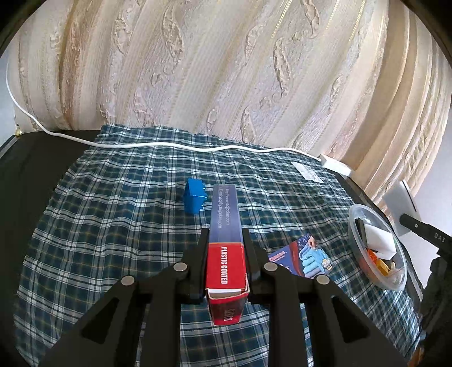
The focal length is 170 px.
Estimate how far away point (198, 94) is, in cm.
32.0
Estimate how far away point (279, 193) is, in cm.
30.7
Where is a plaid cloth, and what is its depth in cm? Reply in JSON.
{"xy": [113, 226], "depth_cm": 16.2}
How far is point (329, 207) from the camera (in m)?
0.308
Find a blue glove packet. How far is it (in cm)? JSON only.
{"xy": [303, 258], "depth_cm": 16.9}
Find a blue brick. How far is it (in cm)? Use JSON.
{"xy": [194, 200], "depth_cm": 20.3}
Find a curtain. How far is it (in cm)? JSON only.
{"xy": [226, 71], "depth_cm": 28.1}
